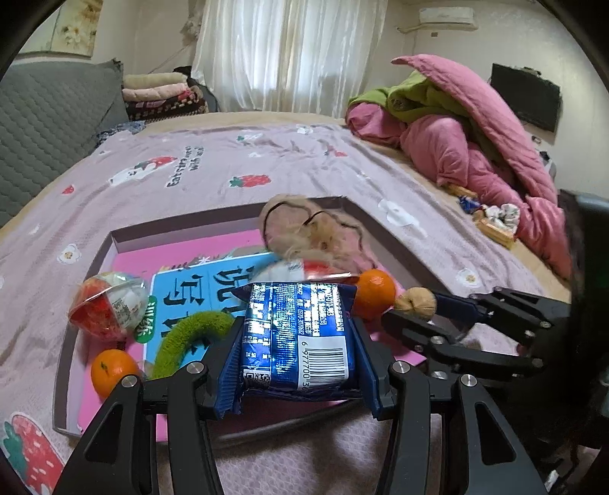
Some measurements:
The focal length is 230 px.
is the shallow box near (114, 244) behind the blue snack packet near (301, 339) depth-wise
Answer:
yes
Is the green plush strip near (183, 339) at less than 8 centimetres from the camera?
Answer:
no
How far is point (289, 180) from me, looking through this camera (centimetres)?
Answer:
41.0 centimetres
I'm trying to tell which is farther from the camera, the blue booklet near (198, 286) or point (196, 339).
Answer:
the blue booklet near (198, 286)
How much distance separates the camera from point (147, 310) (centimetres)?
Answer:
16.8 centimetres
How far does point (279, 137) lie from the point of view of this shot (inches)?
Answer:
24.3 inches
